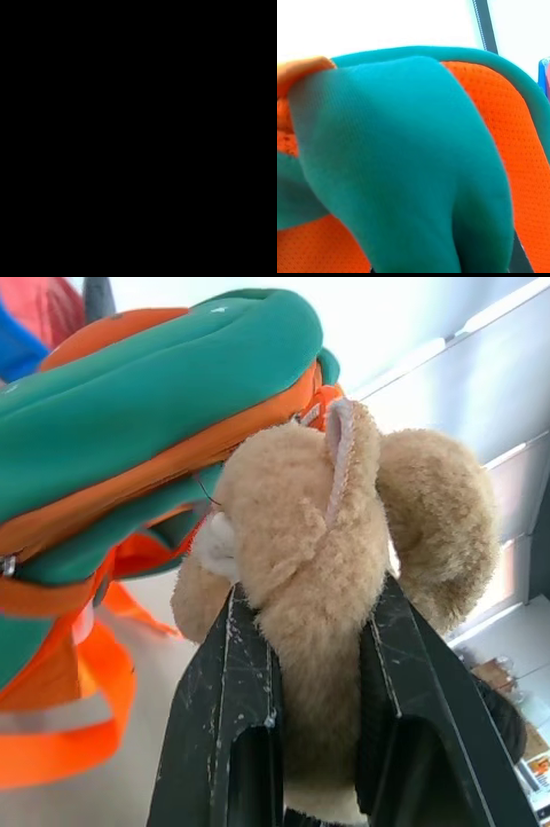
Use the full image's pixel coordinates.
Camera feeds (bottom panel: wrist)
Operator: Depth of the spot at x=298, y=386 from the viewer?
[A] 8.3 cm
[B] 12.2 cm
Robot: [B] 12.2 cm
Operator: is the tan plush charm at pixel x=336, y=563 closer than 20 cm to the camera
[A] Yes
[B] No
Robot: [A] Yes
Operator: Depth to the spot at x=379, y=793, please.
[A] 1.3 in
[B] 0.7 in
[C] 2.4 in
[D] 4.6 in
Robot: [C] 2.4 in
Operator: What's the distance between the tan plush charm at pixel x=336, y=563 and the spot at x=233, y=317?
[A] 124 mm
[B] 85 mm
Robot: [B] 85 mm
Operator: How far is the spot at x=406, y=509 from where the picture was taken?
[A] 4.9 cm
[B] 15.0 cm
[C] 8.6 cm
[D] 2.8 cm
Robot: [C] 8.6 cm
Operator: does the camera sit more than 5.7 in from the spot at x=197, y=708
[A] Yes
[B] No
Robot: [B] No
